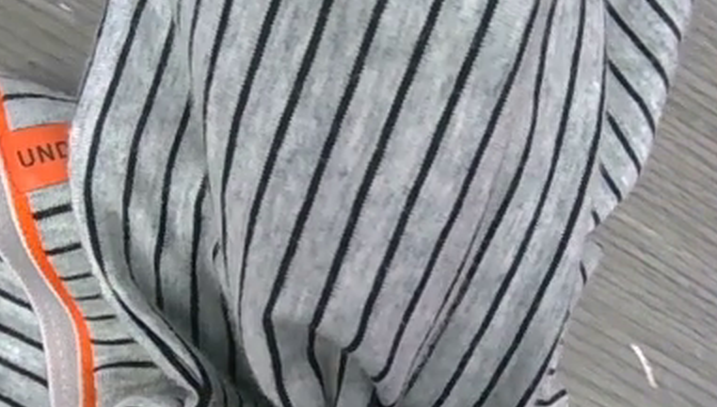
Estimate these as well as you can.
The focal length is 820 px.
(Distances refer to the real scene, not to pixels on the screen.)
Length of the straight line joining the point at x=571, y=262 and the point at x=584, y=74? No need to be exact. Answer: 3 centimeters.
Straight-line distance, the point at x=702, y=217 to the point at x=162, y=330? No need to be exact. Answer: 11 centimeters.
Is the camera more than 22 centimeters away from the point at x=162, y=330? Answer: No.
